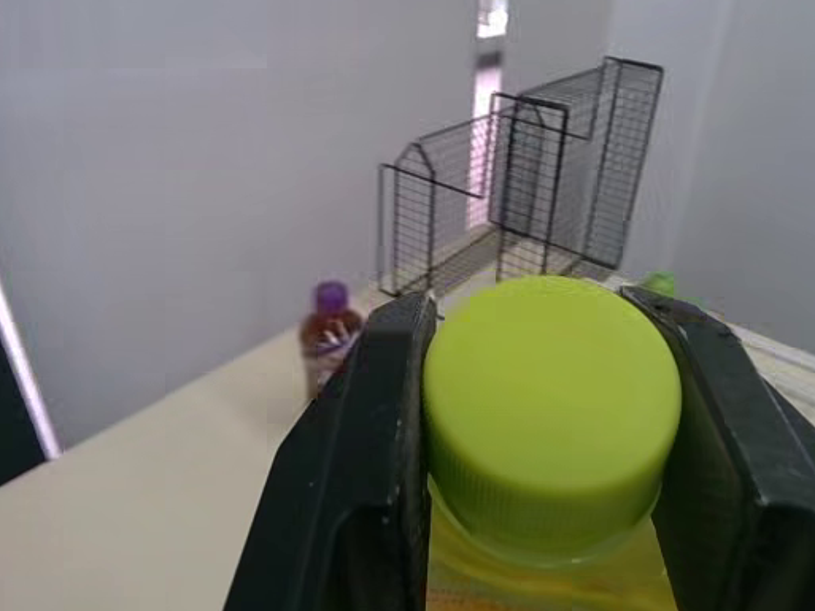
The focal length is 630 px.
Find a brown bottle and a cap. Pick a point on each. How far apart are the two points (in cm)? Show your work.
Brown bottle: pixel (331, 329), depth ≈ 55.4 cm
Cap: pixel (553, 389), depth ≈ 7.3 cm
Gap across the image ≈ 14.3 cm
Depth gap = 55.4 − 7.3 = 48.1 cm
Distance = √(gap across the image² + depth gap²) = √(14.3² + 48.1²) = 50.2 cm
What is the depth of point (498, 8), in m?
1.048
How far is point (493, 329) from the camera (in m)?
0.080
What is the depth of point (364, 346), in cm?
7.6
